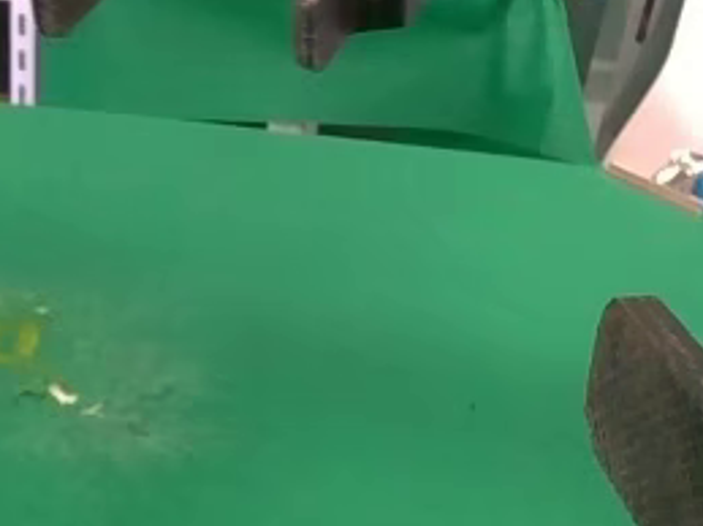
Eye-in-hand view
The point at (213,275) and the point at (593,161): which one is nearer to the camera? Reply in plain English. Pretty sure it's the point at (213,275).
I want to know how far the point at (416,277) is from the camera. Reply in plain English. Depth: 742 mm.
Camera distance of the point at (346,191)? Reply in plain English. Somewhere near 816 mm.
